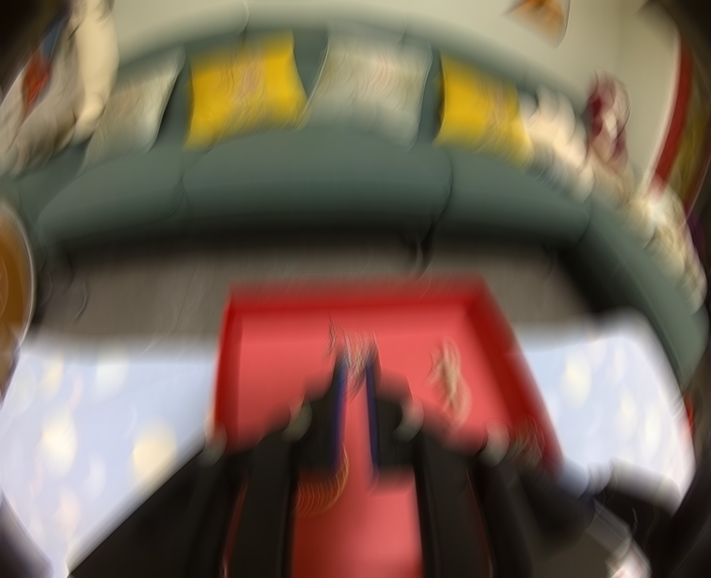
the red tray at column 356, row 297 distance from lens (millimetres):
240
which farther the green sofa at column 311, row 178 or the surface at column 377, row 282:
surface at column 377, row 282
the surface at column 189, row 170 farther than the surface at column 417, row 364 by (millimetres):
298
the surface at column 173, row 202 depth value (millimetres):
551
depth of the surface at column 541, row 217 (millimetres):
734
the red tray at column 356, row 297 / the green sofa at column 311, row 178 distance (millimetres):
458
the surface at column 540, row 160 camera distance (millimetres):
883
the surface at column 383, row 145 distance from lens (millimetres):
683
